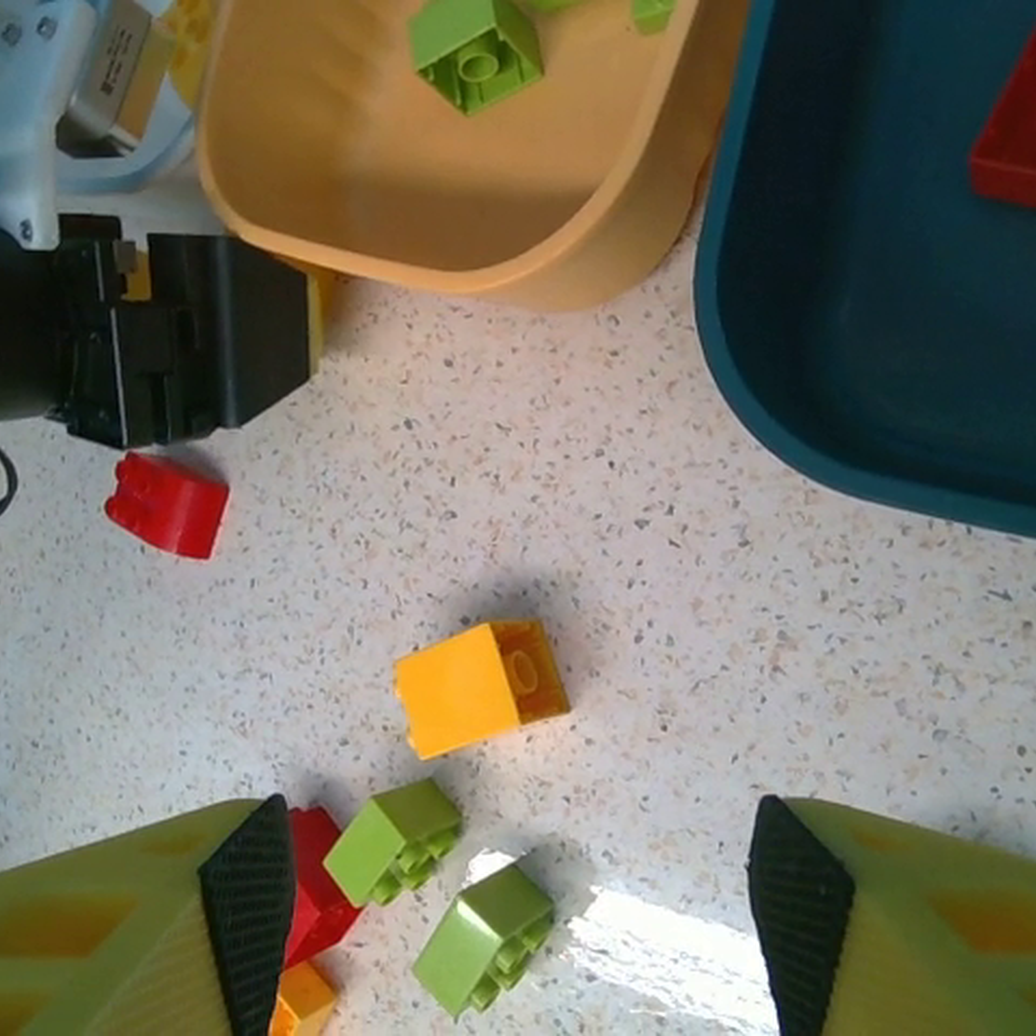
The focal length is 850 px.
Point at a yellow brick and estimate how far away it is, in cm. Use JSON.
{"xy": [480, 687], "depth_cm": 24.6}
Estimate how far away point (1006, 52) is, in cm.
21.1
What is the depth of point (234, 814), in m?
0.083
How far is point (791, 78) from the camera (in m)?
0.191
